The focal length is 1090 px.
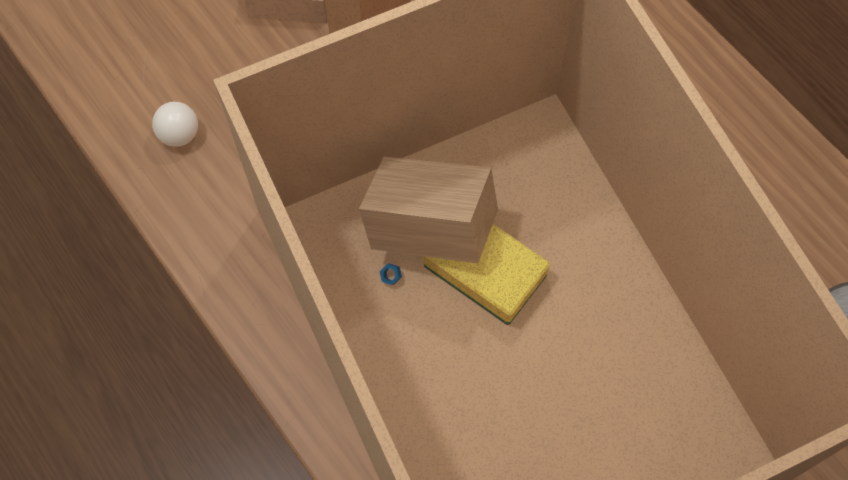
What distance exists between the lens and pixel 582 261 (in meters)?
0.938

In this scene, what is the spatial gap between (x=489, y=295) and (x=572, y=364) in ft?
0.295

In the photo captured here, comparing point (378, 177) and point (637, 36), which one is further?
point (378, 177)

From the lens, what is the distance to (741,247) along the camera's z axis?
2.527ft

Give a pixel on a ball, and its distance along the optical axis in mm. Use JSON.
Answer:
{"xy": [175, 124], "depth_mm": 953}

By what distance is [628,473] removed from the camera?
2.841ft

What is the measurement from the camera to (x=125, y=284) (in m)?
1.824

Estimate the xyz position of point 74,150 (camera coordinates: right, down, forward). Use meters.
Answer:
(-0.618, -0.158, 1.923)

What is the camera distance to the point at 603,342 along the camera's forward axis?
35.78 inches

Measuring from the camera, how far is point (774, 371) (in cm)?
80.3

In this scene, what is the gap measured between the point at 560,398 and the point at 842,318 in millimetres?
266

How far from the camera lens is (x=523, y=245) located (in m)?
0.914

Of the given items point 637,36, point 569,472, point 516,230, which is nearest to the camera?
point 637,36

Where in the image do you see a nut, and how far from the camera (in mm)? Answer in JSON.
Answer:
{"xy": [386, 278], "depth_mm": 926}

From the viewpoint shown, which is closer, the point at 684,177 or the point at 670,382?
the point at 684,177

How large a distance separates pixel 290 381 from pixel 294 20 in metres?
0.355

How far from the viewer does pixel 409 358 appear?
35.59 inches

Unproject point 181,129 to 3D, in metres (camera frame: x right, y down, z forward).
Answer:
(-0.213, -0.097, 0.956)

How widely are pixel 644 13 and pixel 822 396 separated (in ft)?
0.967
